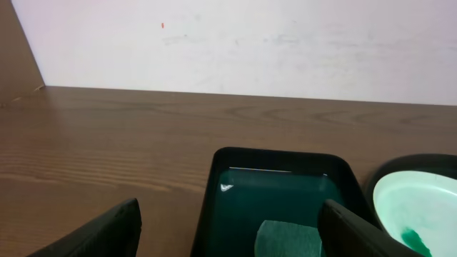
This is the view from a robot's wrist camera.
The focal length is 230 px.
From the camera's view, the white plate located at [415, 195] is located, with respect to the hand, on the right.
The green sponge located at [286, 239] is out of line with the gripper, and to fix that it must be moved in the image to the left.
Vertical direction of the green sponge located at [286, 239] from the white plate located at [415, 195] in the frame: down
